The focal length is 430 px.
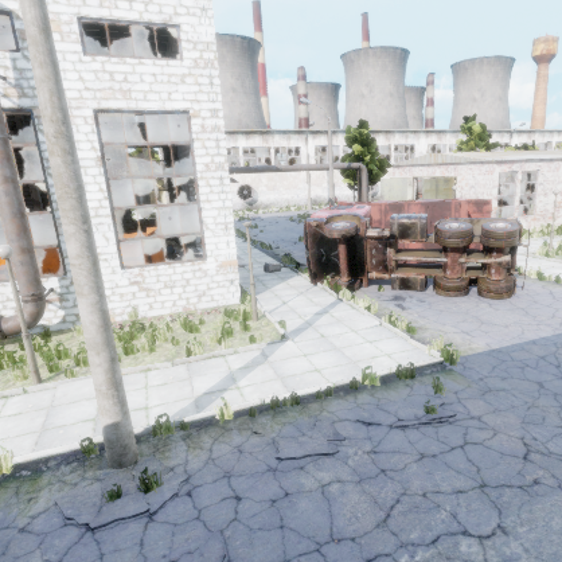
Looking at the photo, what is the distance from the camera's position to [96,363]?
7227 mm

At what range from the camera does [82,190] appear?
6780mm

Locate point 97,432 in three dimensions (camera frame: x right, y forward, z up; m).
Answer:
(-3.60, 8.93, -3.03)

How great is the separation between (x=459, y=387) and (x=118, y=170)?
1137 inches

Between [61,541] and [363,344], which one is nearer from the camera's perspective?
[61,541]

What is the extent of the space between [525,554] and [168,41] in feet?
80.9

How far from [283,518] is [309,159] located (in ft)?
184

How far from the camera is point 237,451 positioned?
25.8ft

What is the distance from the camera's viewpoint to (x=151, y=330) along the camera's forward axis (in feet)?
46.8

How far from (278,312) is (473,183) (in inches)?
818

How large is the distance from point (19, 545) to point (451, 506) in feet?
20.1

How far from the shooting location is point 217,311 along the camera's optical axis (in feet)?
52.9

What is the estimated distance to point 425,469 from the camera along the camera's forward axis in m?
6.81

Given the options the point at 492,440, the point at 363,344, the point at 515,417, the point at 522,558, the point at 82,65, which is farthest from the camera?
the point at 82,65

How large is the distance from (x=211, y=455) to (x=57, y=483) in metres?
2.50

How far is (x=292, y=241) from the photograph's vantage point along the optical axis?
30681 millimetres

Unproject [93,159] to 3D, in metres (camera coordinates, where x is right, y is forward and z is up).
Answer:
(-5.86, 14.58, 3.83)

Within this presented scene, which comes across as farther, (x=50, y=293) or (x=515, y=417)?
(x=50, y=293)

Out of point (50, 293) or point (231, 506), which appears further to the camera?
point (50, 293)

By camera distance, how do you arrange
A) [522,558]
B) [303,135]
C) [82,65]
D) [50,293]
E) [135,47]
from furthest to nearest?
[303,135] > [135,47] > [50,293] > [82,65] > [522,558]

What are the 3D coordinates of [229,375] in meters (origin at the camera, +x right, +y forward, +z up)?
(-1.23, 10.78, -2.36)

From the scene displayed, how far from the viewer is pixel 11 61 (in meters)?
13.5

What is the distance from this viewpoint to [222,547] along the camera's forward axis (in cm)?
570
